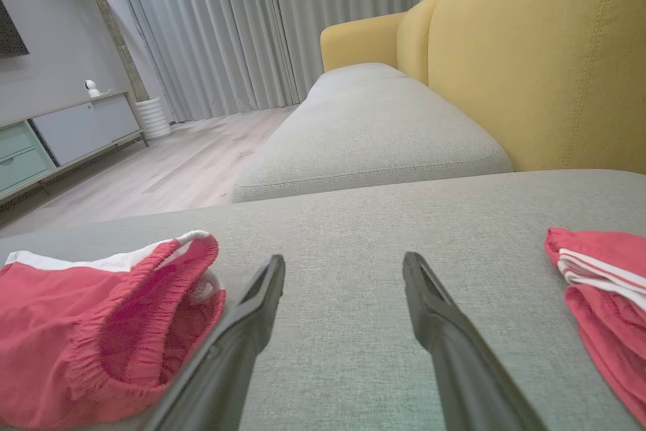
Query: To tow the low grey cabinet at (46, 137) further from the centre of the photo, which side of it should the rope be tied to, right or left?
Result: Left.
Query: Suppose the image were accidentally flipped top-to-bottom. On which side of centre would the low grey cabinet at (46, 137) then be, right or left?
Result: Left.
